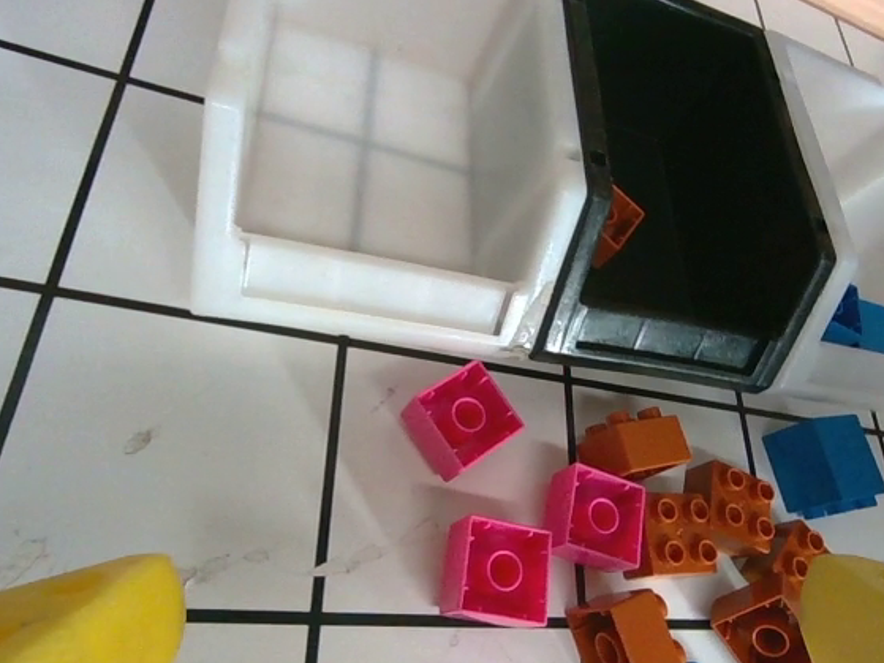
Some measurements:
1. To switch this shot from landscape to portrait, suppose you rotate it a quarter turn to the left, counterclockwise. Would the blue brick at <823, 461> then sit below or above the pink brick at <495, 572>?
above
2. In standard image coordinates, where y grows downward, which of the blue brick at <823, 461> or the pink brick at <495, 572> has the smaller y value?
the blue brick
3. In a horizontally flipped copy of this image, which side of the pink brick at <495, 572> would the blue brick at <823, 461> be on, left or right?
left
